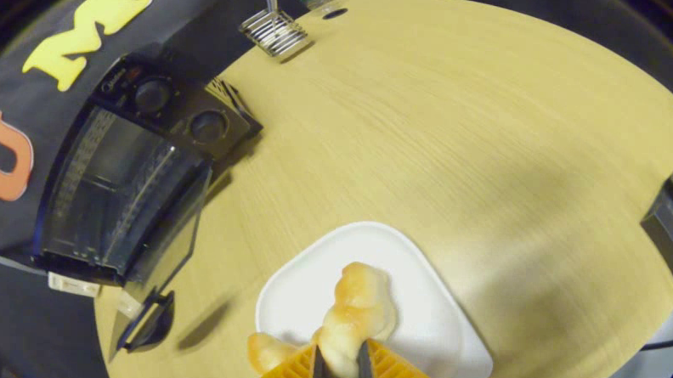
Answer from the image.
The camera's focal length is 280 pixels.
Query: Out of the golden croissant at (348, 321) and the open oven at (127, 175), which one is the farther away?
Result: The open oven is more distant.
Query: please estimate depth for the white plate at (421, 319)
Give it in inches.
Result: It's roughly 5.1in from the lens.
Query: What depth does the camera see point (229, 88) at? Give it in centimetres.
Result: Roughly 39.0cm.
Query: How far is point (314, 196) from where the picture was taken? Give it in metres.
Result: 0.220m, roughly.
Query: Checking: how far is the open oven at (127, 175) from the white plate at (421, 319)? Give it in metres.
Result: It comes to 0.479m.
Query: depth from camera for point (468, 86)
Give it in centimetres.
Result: Somewhere near 19.5cm.
